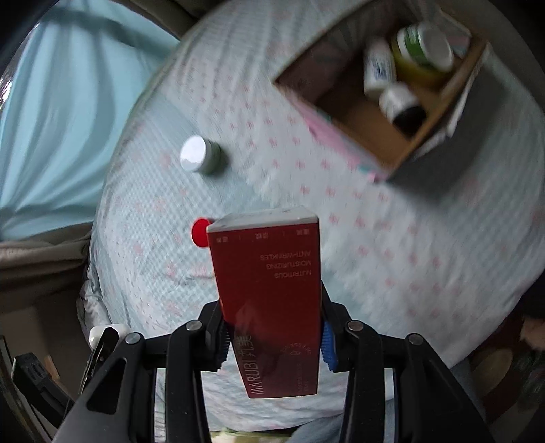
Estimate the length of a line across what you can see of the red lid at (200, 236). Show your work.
Real size ~ 5.3 cm
Edges: (198, 247), (204, 217)
Size in the image = sqrt((204 - 198)**2 + (247 - 217)**2) = 31 px
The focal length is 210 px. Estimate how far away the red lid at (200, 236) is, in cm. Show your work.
Distance from the camera = focal length * real size / size in the image = 210 * 5.3 / 31 = 35.9 cm
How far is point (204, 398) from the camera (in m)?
0.446
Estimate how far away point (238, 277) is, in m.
0.076
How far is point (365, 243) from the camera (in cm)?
26.9
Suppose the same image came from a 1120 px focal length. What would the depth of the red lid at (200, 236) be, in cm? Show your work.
Distance from the camera = focal length * real size / size in the image = 1120 * 5.3 / 31 = 191.5 cm
